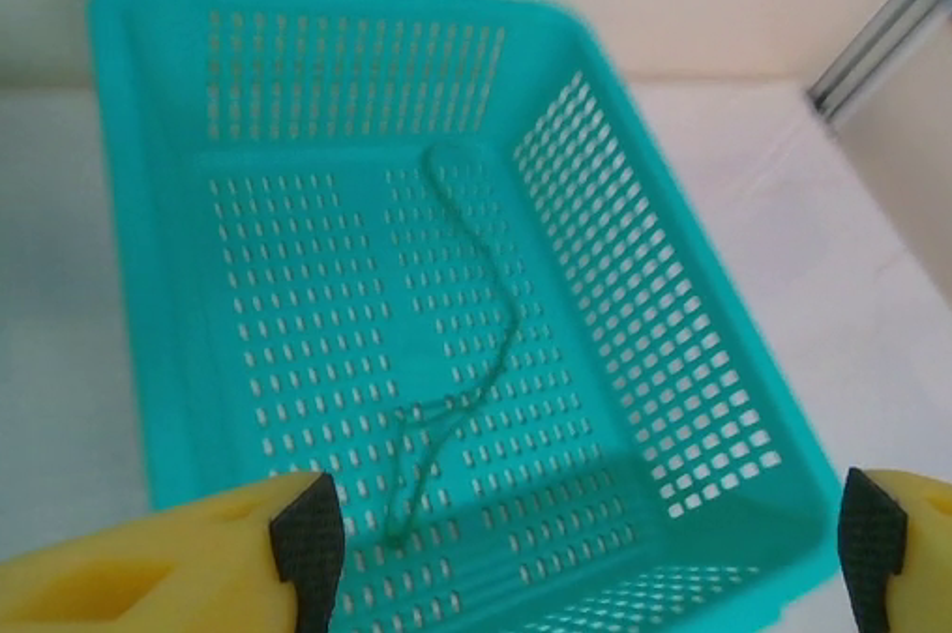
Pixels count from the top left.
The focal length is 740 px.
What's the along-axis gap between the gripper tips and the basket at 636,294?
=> roughly 284 mm
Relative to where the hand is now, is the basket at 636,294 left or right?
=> right
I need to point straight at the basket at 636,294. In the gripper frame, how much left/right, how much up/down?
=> right: 27 mm / down: 135 mm
